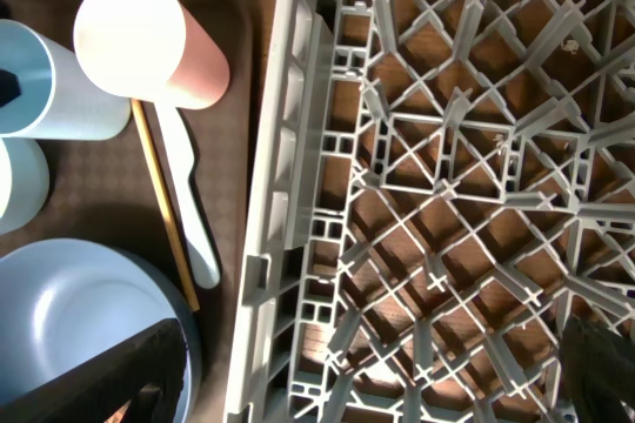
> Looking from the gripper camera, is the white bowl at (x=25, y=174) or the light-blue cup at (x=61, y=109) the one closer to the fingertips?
light-blue cup
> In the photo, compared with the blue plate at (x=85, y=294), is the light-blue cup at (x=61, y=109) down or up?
up
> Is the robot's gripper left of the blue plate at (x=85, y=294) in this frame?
nope
